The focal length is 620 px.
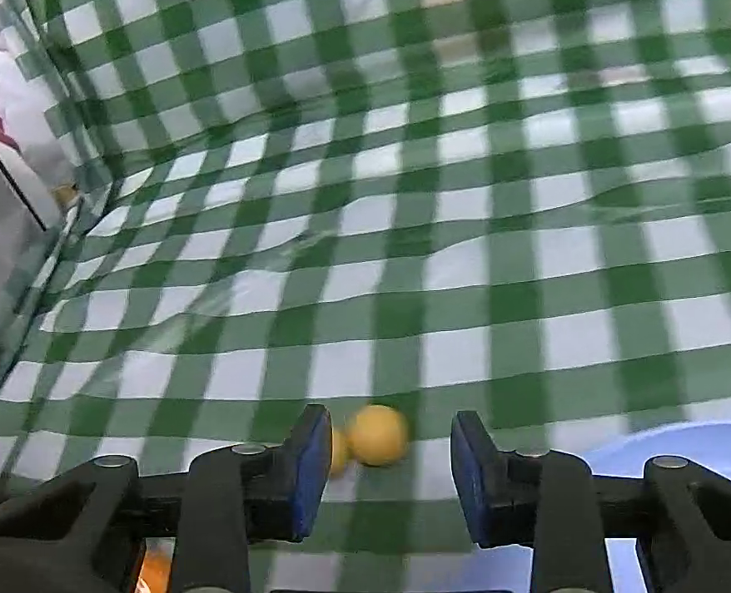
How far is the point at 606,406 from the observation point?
255 millimetres

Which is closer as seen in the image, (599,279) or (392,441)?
(392,441)

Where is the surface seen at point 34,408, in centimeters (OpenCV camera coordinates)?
(-21.8, 7.5, 36.4)

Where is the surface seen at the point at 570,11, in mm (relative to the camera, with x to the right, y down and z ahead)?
(153, -214, 415)

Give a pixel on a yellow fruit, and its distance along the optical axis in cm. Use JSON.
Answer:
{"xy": [379, 432], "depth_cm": 27.3}

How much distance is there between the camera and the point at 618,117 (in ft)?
1.24

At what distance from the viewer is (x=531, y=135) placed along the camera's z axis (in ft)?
1.30

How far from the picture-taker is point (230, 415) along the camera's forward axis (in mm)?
322

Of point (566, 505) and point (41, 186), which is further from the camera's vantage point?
point (41, 186)

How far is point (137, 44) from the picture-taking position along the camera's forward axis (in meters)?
0.48

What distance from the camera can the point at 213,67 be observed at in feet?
1.59

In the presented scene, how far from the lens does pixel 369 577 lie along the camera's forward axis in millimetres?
240

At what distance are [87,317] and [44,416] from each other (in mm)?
83

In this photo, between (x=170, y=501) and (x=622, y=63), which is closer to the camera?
(x=170, y=501)

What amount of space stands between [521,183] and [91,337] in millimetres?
302

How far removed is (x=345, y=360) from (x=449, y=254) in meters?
0.08

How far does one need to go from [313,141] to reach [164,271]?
0.16 meters

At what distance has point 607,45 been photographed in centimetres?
42.7
